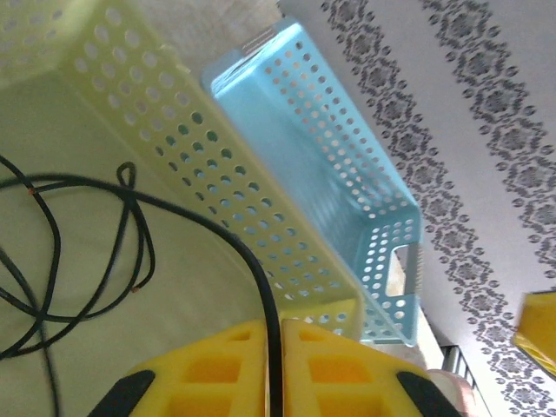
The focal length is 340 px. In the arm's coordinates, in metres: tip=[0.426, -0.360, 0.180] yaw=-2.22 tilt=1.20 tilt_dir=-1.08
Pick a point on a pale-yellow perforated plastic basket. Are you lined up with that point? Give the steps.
Pale-yellow perforated plastic basket: at (217, 174)
Spot straight below the gripper: (68, 375)
Error right in the picture: about 0.042 m
Error up in the picture: about 0.133 m
Picture right, in the arm's axes = (cos(yaw), sin(yaw)) = (cos(-2.22), sin(-2.22)) = (-0.605, -0.797)
Picture up, in the arm's axes = (-sin(yaw), cos(yaw)) = (0.797, -0.605)
Move = error right * picture right + error up * picture up = 0.042 * (-0.605, -0.797) + 0.133 * (0.797, -0.605) = (0.081, -0.114) m
Goal = tip + move = (0.426, -0.360) + (0.081, -0.114) = (0.507, -0.474) m
Length of the move = sqrt(0.081^2 + (-0.114)^2) = 0.140 m
Lined up (within 0.02 m)? 0.140 >= 0.02, so no
